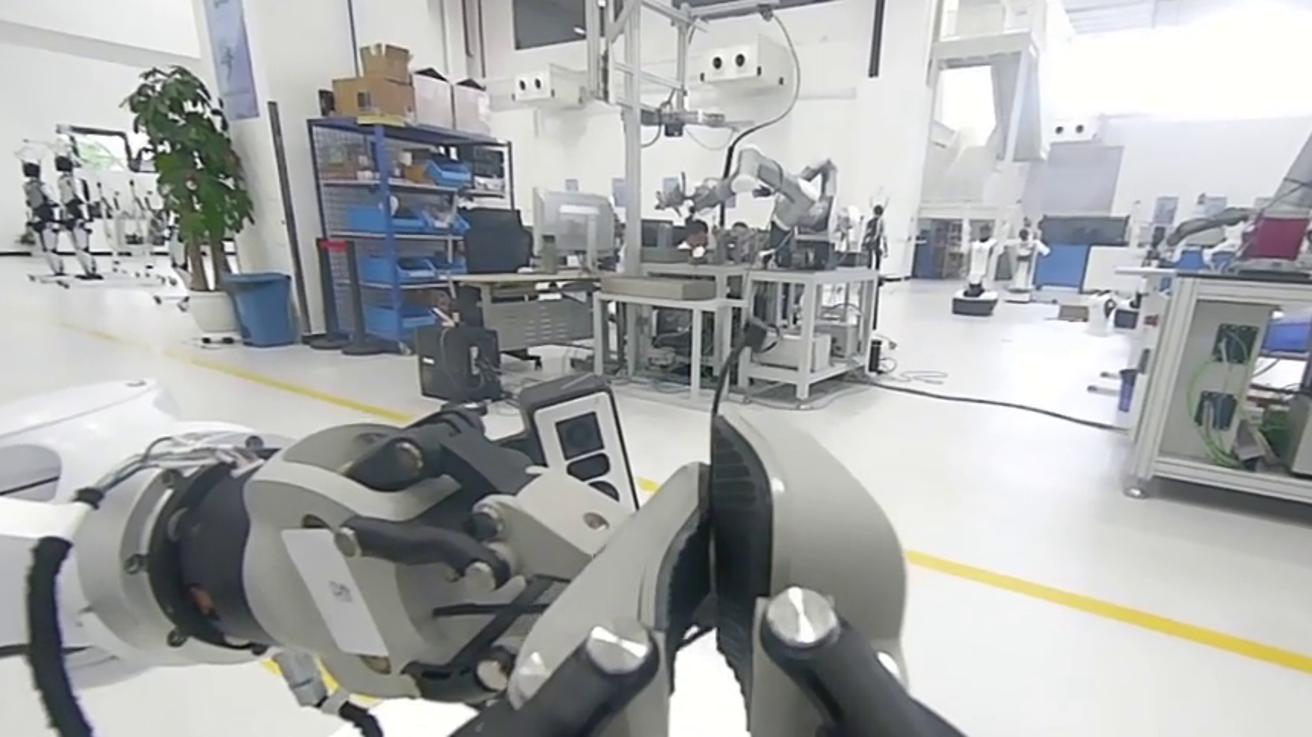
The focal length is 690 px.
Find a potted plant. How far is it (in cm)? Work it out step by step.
Position in the image: (203, 183)
Edge pixels: (166, 209), (246, 184)
Apparent span = sqrt((246 - 166)**2 + (209 - 184)**2) = 84 px
Physical span ~ 50.2 cm
Depth = focal length * physical span / apparent span = 690 * 50.2 / 84 = 412.4 cm
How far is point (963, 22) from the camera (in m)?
6.288
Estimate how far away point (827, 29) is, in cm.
609.6
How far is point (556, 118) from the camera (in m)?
6.144
